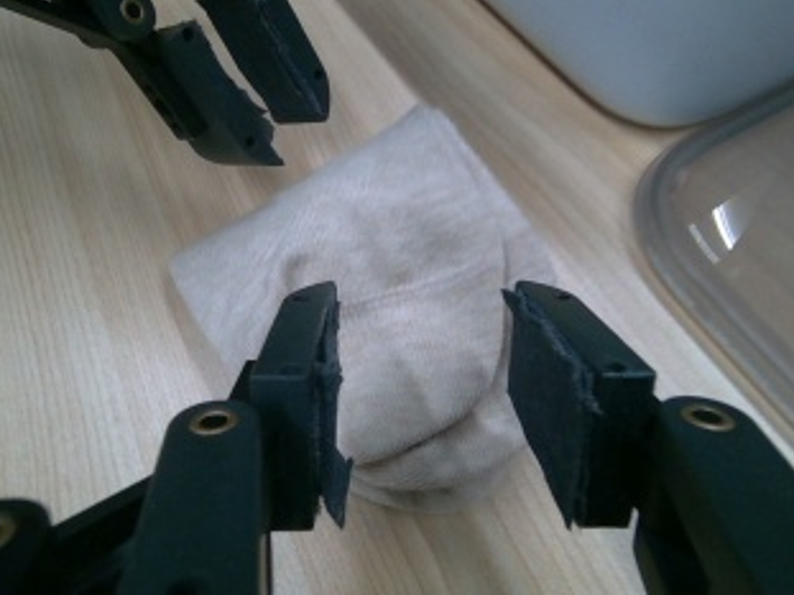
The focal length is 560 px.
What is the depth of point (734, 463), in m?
0.058
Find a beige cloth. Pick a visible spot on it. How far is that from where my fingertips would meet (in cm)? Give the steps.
Where the fingertips would meet: at (420, 320), depth ≈ 11.2 cm
Beige cloth: at (402, 225), depth ≈ 13.1 cm
Forward = object depth − fingertip depth = 13.1 − 11.2 = 1.9 cm
Right of the fingertips ≈ -0.3 cm
Down from the fingertips ≈ -2.1 cm
Total distance = √(forward² + right² + down²) = √(1.9² + (-0.3)² + (-2.1)²) = 2.8 cm
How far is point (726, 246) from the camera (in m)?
0.157
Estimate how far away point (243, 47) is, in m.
0.148
